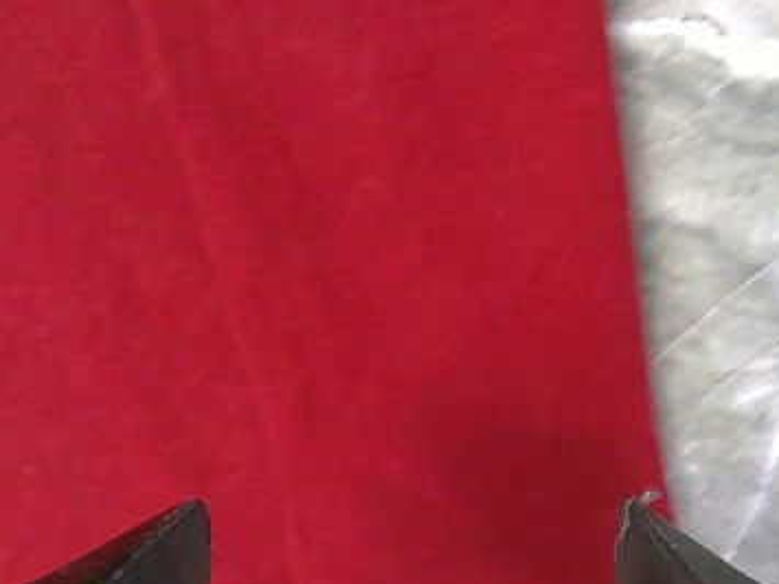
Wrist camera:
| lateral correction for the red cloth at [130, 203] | Left |
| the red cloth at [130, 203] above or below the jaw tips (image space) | Above |
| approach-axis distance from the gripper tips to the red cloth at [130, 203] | 7 cm |
